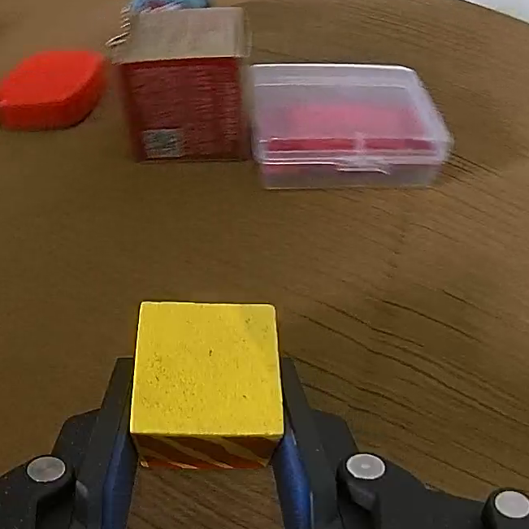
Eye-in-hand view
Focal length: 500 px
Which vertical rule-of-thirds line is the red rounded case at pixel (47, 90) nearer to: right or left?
Left
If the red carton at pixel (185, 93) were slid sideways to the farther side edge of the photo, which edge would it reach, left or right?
Right
